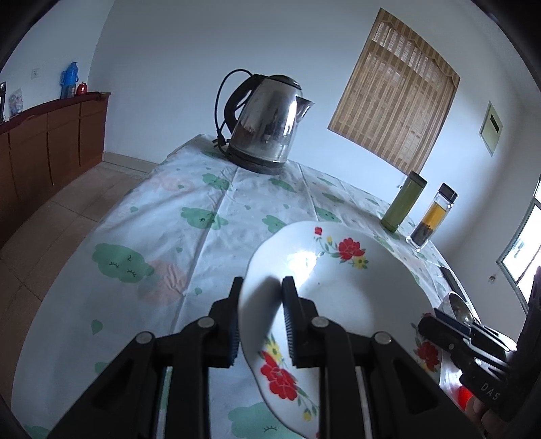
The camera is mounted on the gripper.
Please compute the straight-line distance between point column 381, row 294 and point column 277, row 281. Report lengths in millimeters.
105

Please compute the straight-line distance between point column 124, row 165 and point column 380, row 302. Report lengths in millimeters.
2305

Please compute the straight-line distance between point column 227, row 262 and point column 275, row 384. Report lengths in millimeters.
164

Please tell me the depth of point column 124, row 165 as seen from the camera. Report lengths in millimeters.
1699

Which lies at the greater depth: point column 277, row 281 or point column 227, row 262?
point column 227, row 262

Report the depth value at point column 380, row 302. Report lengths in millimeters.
154

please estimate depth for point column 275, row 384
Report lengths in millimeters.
74

